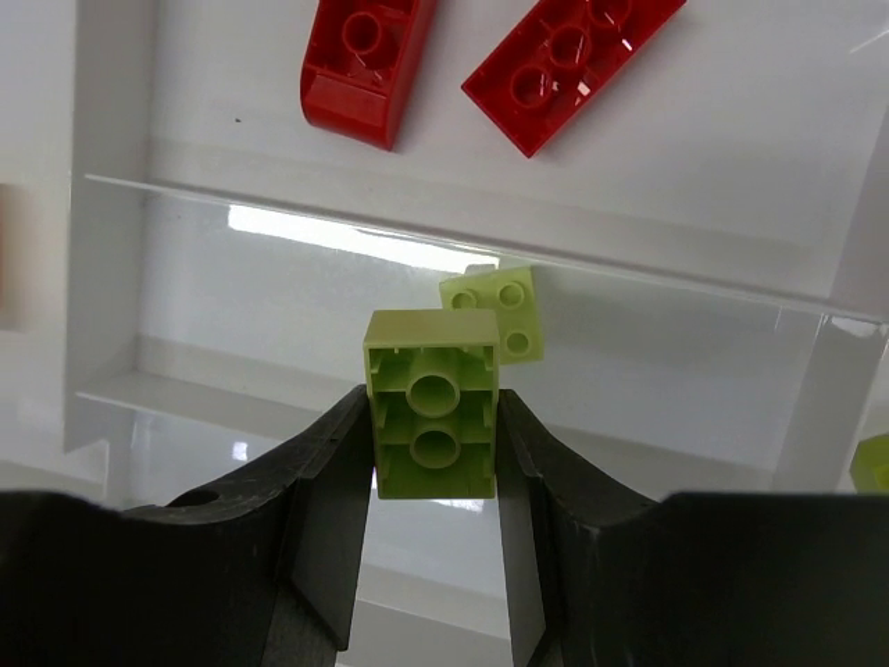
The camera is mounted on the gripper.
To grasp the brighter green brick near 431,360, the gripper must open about 1.2 inches.
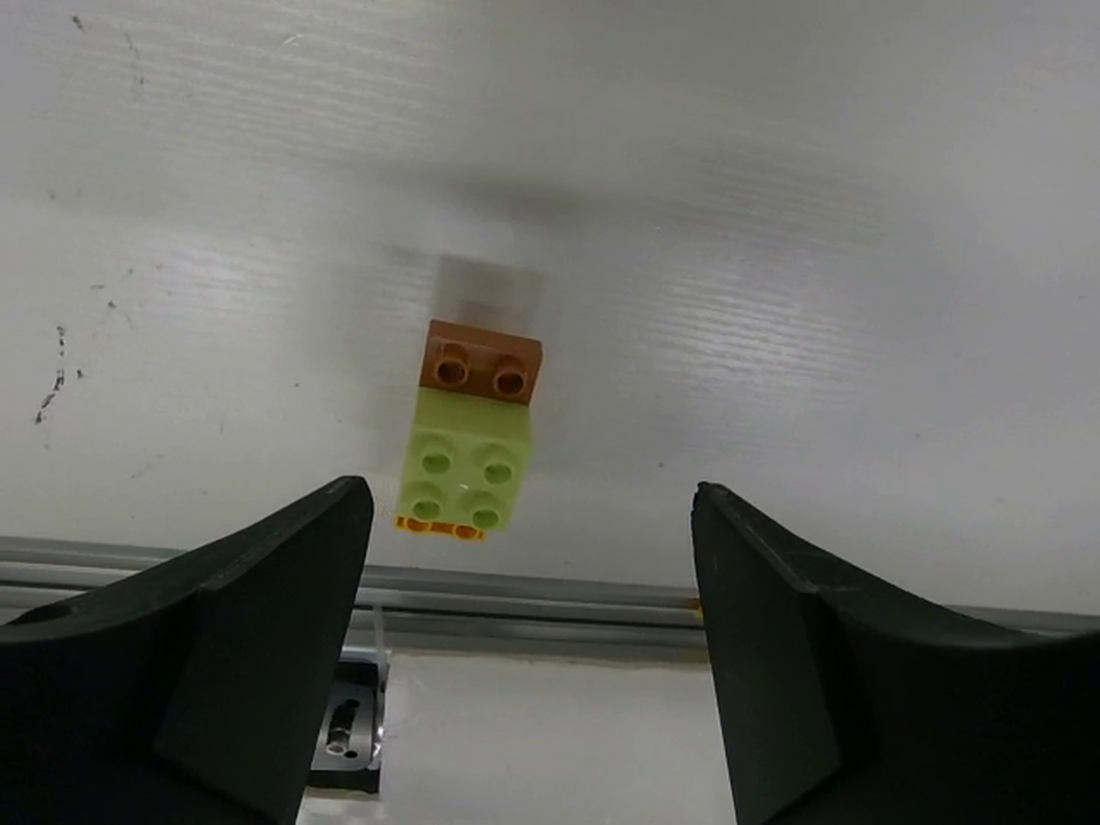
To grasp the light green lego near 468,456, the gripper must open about 1.2 inches.
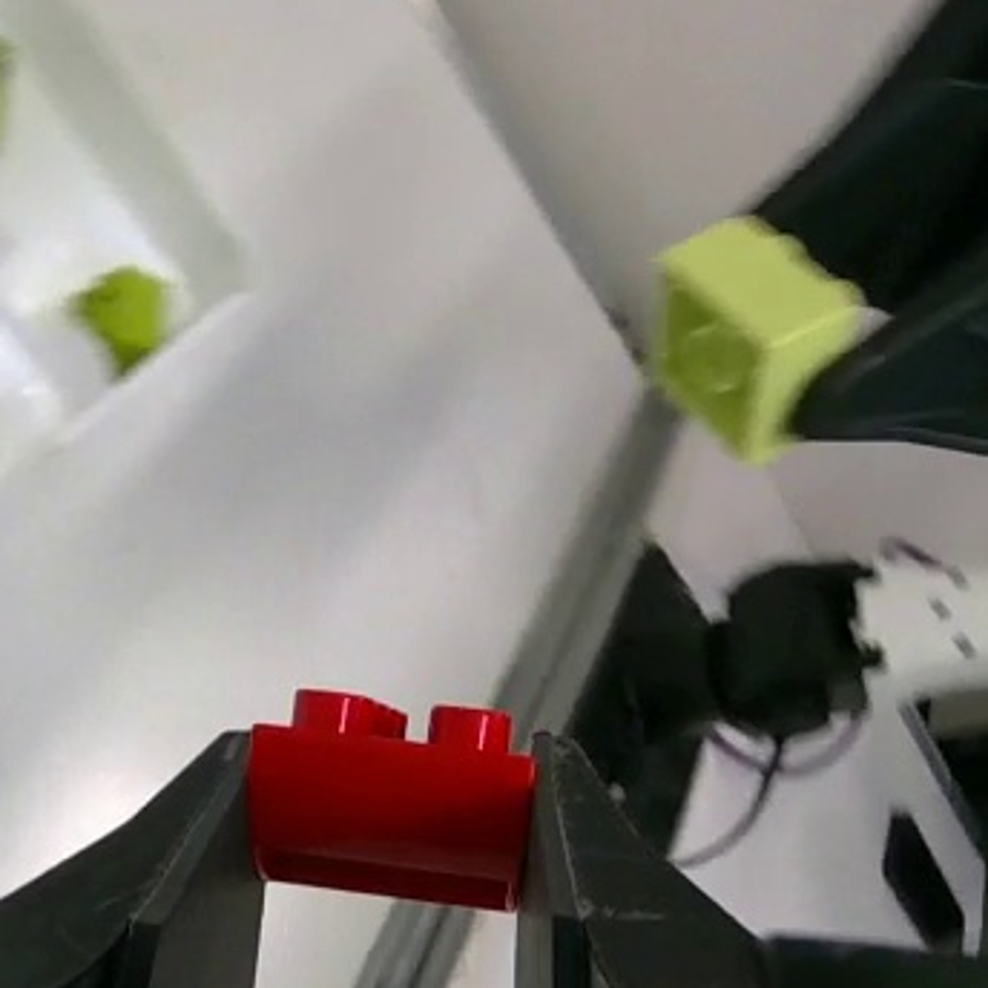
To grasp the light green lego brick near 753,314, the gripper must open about 1.4 inches.
